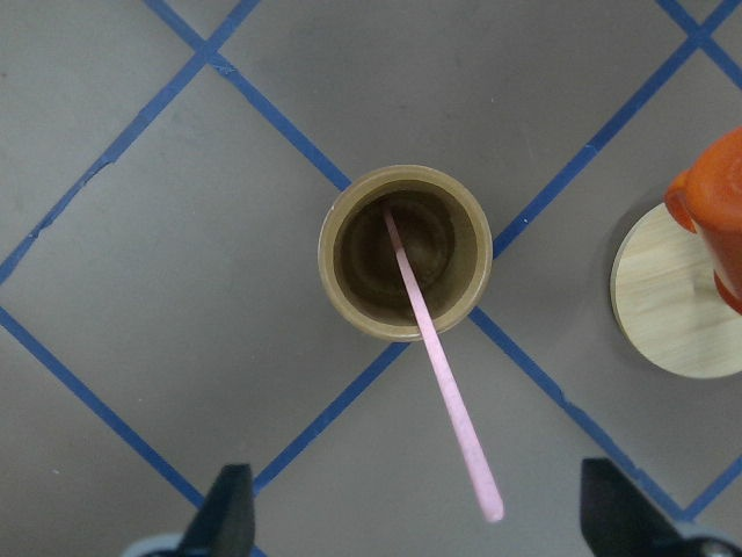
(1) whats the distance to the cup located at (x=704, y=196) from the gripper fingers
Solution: Roughly 17.8 centimeters.
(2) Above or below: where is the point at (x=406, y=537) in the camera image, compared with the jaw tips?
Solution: Below.
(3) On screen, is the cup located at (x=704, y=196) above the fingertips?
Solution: Yes.
